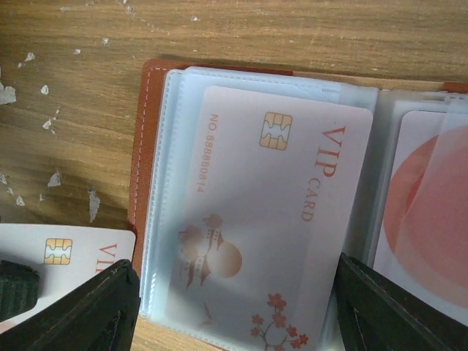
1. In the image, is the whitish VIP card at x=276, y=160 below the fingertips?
No
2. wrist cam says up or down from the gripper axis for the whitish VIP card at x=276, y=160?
Up
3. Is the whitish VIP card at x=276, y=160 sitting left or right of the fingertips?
Right
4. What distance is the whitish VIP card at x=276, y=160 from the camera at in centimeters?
Around 8.8 centimetres
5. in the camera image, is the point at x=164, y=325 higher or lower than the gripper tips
Lower
